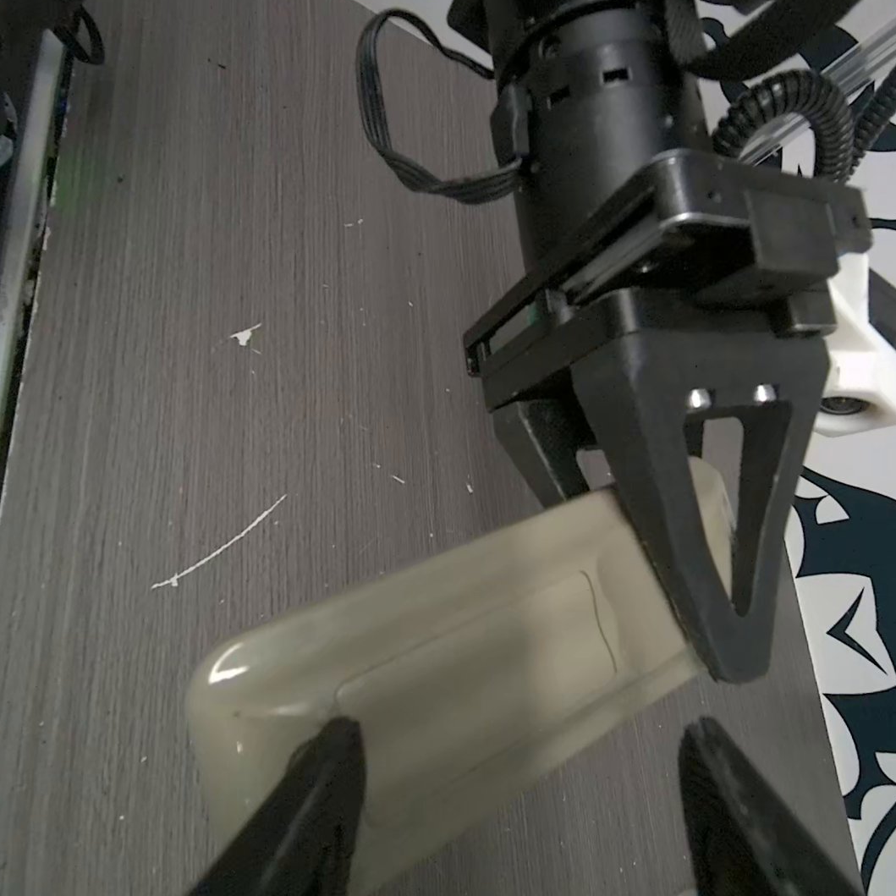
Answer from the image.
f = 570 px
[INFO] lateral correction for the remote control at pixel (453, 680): Left.
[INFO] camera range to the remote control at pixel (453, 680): 0.11 metres.
